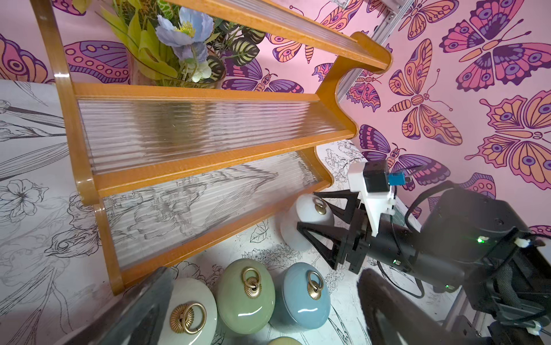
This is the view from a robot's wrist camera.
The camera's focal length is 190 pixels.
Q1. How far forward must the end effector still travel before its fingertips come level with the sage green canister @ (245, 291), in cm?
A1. approx. 7.7 centimeters

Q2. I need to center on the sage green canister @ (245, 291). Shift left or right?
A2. left

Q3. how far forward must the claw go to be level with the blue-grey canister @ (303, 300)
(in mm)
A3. approx. 87 millimeters

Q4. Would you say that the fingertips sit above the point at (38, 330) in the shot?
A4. yes

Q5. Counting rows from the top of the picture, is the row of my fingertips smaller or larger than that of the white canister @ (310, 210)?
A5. larger

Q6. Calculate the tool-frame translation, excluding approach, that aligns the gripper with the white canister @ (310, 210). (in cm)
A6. right by 7.4 centimeters, then down by 11.5 centimeters

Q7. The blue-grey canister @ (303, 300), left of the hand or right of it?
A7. right

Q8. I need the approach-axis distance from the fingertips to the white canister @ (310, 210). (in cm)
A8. approx. 19.7 centimeters

